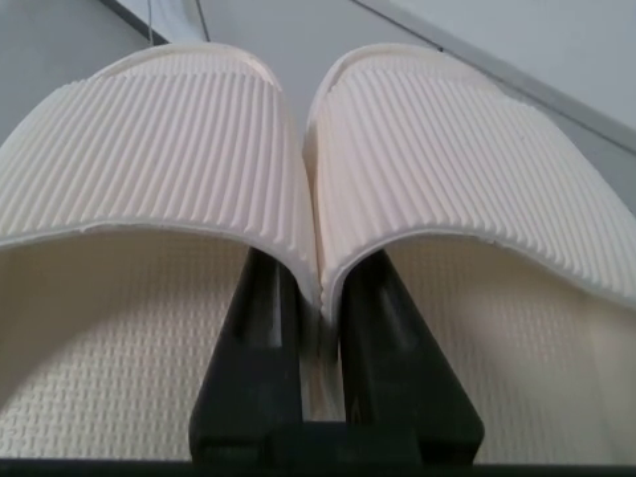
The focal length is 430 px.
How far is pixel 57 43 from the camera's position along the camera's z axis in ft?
4.669

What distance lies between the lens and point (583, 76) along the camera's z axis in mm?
266

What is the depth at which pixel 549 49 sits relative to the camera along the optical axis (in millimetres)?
274

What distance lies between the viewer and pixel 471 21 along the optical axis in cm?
28.3

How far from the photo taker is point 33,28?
1460 millimetres

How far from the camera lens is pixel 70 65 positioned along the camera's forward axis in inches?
54.25

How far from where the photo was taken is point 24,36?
4.742 feet

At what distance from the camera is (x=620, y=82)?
10.40 inches
